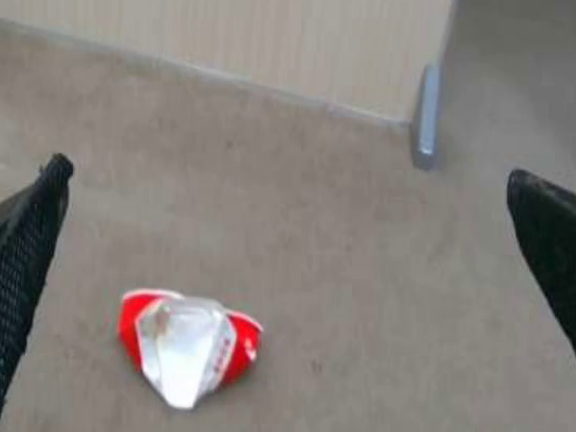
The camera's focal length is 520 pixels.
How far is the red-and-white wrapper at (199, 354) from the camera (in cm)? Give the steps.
Physical size: about 14.0 cm
Endpoints: (121, 338), (248, 365)
Size in pixels = sqrt((248 - 121)^2 + (365 - 338)^2) = 130 px
Distance = focal length * physical size / size in pixels = 520 * 14.0 / 130 = 56.0 cm
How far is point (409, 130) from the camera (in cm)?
111.6
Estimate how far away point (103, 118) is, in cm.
93.3
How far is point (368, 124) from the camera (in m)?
1.100
